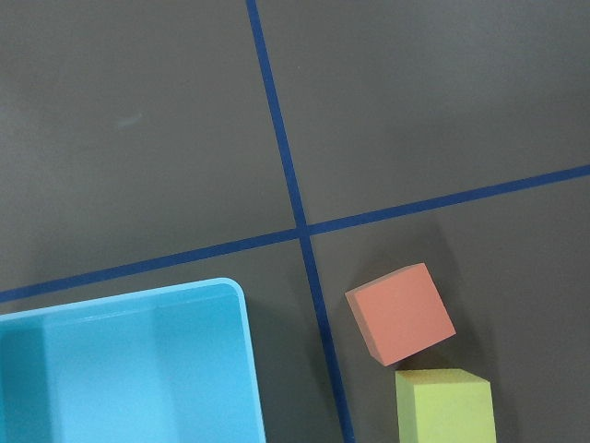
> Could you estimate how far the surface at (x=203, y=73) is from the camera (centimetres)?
42.9 centimetres
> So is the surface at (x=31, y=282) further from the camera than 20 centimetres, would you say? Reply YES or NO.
YES
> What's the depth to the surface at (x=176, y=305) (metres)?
0.392 metres
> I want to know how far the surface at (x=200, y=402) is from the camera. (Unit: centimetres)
38.2 centimetres
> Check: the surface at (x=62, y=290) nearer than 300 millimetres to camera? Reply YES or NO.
NO
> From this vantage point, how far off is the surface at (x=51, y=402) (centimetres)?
37.9 centimetres
